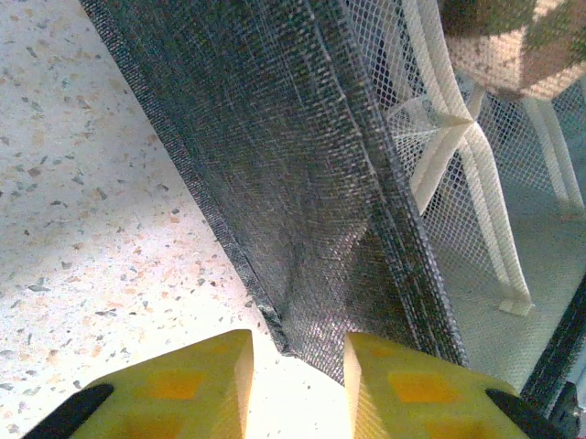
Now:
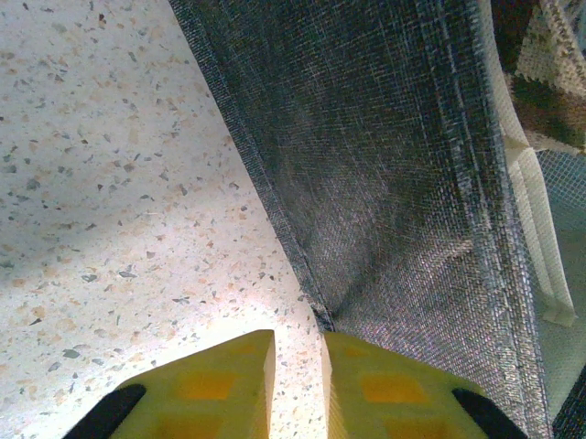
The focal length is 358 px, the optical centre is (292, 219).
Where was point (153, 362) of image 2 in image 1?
[76, 382]
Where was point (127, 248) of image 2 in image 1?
[37, 259]
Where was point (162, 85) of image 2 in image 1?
[70, 82]
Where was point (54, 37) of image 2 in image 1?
out of view
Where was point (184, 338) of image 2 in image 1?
[112, 354]
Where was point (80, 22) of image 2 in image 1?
out of view
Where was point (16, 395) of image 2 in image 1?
out of view
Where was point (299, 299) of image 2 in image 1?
[247, 305]
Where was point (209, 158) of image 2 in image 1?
[131, 159]
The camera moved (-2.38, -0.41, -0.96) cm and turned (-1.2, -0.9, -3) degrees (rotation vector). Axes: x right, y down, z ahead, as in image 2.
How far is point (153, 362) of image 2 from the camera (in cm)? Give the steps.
Match in image 1: (76, 382)
Lens distortion: small
With the camera's turn undone = (76, 382) rotated by (1.2, 0.9, 3) degrees = (78, 360)
Shift in x = 78 - 153 = -75 px
Pixels from centre = 78 - 292 = -214 px
Depth = (focal length · move right - pixels from centre · move ahead) / shift = (358 · (-2.38) - (-214) · (-0.96)) / (-75) = (-852.04 - 205.44) / (-75) = -1057.48 / (-75) = 14.1 cm
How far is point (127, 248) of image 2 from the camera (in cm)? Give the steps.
Match in image 1: (37, 259)
Lens distortion: small
With the camera's turn undone = (37, 259) rotated by (1.2, 0.9, 3) degrees = (44, 238)
Shift in x = 44 - 127 = -83 px
Pixels from centre = 44 - 292 = -248 px
Depth = (focal length · move right - pixels from centre · move ahead) / shift = (358 · (-2.38) - (-248) · (-0.96)) / (-83) = (-852.04 - 238.08) / (-83) = -1090.12 / (-83) = 13.1 cm
